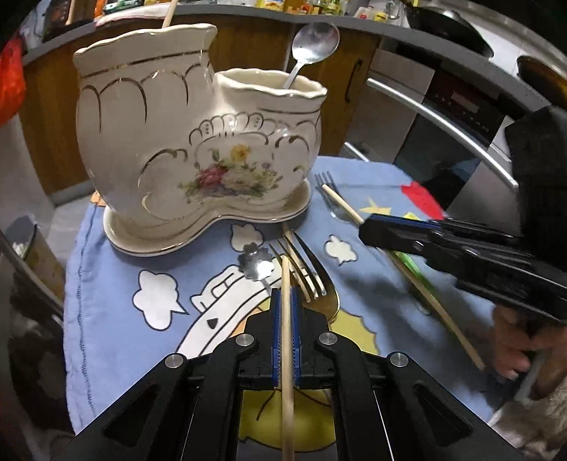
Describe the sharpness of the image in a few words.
Mostly sharp, with the gripper on the right blurred.
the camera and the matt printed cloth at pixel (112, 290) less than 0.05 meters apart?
no
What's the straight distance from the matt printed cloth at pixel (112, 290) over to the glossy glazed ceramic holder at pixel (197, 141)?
approx. 0.122 meters
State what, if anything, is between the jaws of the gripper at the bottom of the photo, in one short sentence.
A thin, light wooden stick that looks like a chopstick is between the jaws.
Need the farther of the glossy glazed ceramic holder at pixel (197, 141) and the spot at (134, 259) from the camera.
the spot at (134, 259)
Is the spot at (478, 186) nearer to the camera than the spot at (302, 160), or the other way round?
the spot at (302, 160)
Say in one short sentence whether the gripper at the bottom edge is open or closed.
The gripper is nearly closed, with only a narrow gap between its jaws.
